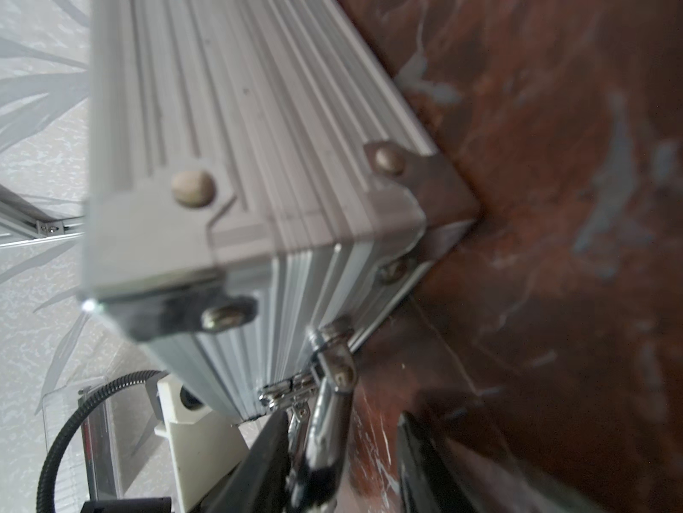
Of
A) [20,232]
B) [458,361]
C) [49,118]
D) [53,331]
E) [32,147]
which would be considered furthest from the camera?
[53,331]

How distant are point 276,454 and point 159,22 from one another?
0.320ft

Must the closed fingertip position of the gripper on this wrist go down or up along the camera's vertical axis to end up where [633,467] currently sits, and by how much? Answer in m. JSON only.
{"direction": "up", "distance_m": 0.022}

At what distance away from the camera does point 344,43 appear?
0.071 meters

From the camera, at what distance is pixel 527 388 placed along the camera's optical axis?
0.183ft

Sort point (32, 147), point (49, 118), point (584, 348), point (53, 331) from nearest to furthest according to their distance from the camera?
point (584, 348)
point (49, 118)
point (32, 147)
point (53, 331)

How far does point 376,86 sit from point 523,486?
87mm

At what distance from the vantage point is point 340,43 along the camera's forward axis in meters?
0.070

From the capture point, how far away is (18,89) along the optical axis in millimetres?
320

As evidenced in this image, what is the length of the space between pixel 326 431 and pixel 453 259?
0.153 ft

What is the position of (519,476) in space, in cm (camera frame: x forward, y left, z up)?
(6.2, -3.8, -4.4)

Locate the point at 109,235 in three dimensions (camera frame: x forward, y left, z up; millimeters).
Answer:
(39, 31, 3)

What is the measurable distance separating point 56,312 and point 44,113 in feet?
1.417

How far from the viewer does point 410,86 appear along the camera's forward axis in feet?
0.226

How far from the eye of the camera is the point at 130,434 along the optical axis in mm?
608

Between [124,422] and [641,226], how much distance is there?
32.64 inches

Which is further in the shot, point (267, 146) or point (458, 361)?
point (458, 361)

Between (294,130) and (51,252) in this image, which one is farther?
(51,252)

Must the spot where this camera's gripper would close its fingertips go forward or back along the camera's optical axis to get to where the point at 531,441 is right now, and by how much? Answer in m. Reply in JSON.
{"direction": "back", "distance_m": 0.038}

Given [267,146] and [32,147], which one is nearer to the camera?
[267,146]

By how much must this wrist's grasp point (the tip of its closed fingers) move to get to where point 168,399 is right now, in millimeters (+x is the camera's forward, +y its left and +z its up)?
(84, 108, -32)

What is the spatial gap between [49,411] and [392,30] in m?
0.718

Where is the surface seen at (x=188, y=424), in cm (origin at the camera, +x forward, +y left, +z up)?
(18.4, 9.8, -10.1)

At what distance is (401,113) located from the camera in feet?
0.205

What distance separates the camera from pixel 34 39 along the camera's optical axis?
10.94 inches

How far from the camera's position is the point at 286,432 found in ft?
0.283

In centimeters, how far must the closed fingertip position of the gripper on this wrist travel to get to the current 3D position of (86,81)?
45.1
